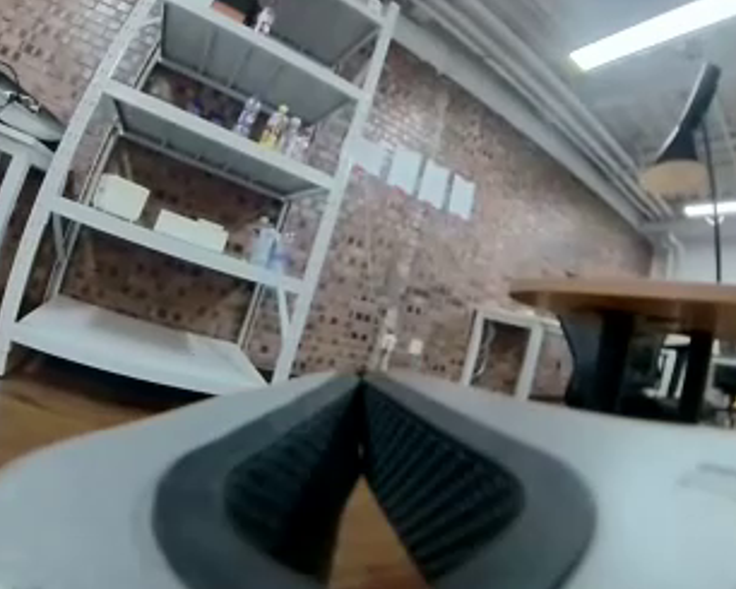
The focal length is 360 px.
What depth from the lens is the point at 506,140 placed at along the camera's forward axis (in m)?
2.627

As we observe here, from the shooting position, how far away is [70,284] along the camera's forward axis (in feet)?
4.378

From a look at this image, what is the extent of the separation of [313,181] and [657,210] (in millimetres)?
4434

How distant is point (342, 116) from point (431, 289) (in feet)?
4.037

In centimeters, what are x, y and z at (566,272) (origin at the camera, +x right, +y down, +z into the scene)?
(182.6, -13.4, 319.8)

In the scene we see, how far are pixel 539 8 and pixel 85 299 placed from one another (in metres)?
3.215

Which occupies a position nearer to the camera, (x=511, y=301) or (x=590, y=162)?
(x=511, y=301)

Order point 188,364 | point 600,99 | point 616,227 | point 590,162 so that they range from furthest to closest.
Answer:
point 616,227, point 590,162, point 600,99, point 188,364

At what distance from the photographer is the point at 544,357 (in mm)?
2992

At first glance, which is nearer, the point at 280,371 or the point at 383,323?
the point at 280,371

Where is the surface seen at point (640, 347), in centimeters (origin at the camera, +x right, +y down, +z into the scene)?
(208.0, 50.4, 254.6)

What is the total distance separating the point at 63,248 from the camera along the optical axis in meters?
1.212

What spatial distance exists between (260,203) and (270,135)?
0.570 meters

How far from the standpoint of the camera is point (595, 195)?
134.65 inches

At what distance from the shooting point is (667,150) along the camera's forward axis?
593mm

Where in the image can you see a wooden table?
(717, 296)

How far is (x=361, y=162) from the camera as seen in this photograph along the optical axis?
78.73 inches

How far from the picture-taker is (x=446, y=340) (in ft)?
8.216
